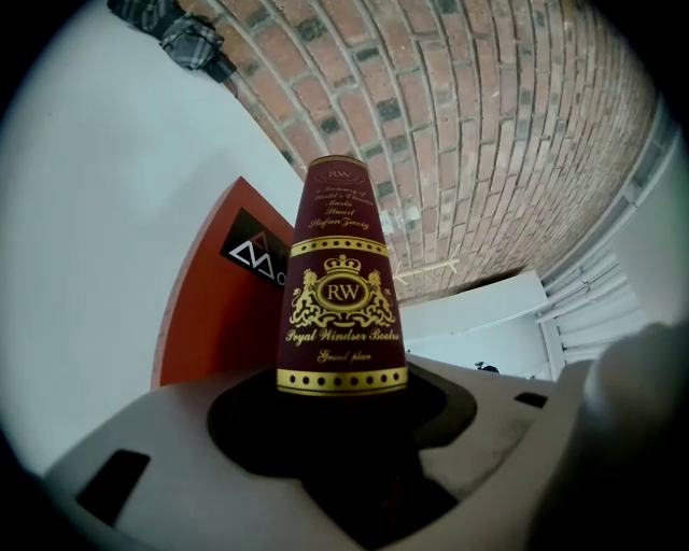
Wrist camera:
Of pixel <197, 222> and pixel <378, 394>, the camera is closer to pixel <378, 394>.
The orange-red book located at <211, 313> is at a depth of 8.3 cm.
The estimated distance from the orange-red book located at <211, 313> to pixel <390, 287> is 11.5 cm.
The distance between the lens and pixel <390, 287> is 10.5 cm.
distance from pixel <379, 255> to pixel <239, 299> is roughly 10.3 cm
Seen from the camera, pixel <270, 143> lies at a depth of 25.1 cm.
